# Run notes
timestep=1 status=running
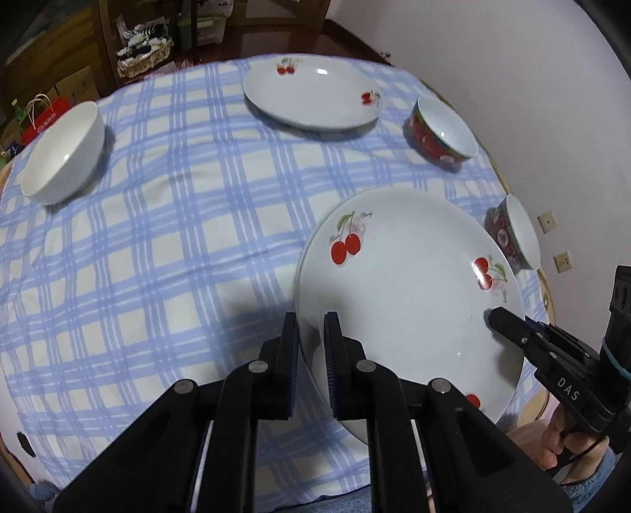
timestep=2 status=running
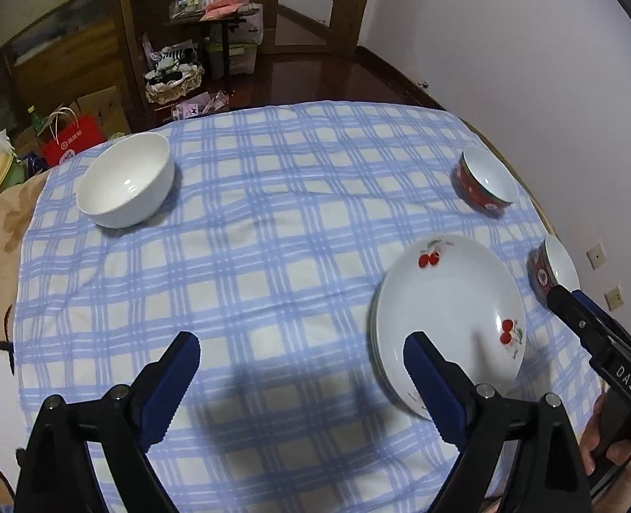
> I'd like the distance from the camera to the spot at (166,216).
~0.278 metres
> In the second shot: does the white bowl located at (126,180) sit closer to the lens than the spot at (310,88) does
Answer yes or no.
Yes
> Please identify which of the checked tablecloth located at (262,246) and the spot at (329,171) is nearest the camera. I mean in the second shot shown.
The checked tablecloth located at (262,246)
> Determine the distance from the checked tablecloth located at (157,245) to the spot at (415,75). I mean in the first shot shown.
~1.511 metres
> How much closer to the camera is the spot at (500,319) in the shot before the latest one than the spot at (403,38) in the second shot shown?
1.118 metres
